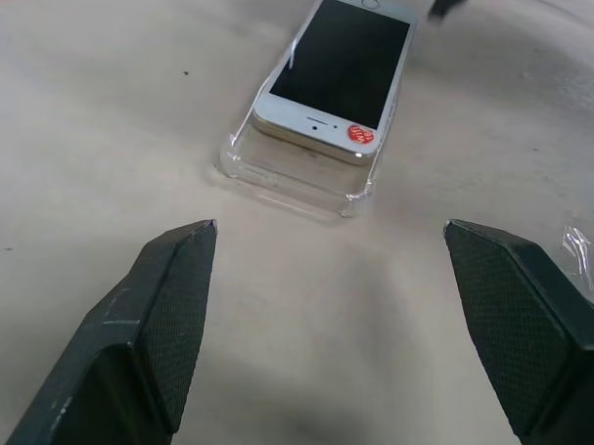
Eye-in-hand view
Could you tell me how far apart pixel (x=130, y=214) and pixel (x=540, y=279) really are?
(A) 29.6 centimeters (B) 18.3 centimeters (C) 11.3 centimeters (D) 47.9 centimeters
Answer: C
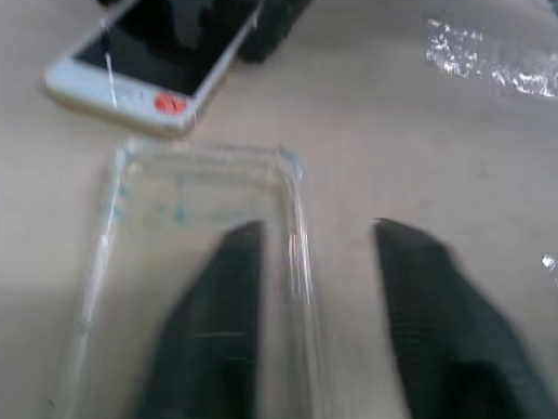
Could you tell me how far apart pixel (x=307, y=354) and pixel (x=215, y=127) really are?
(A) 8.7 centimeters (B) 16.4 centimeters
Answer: A
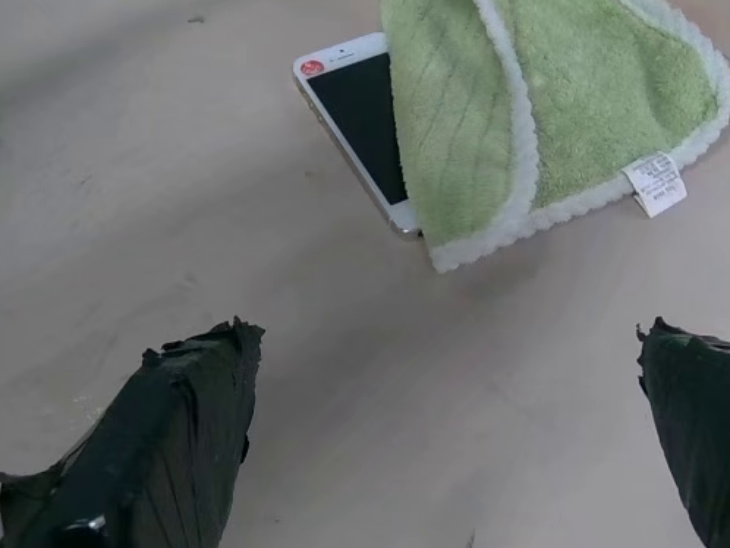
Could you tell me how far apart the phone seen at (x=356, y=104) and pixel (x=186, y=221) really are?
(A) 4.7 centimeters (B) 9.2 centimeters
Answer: B
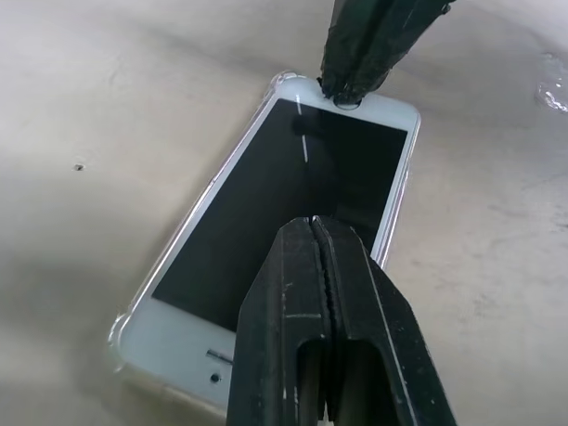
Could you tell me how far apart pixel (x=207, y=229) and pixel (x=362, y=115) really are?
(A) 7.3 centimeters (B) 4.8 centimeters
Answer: A
